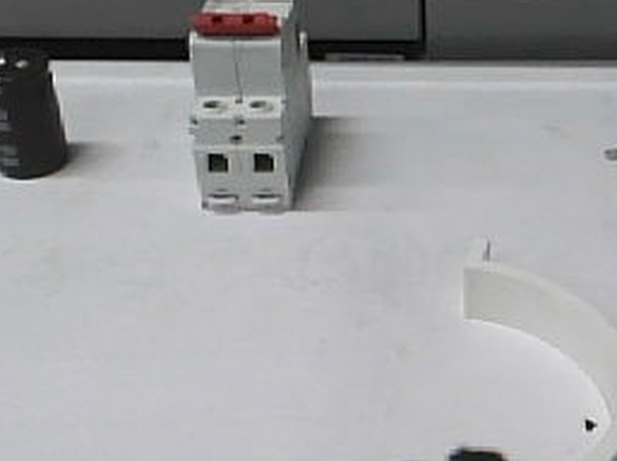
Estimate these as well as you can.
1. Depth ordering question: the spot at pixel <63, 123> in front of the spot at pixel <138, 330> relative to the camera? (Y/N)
N
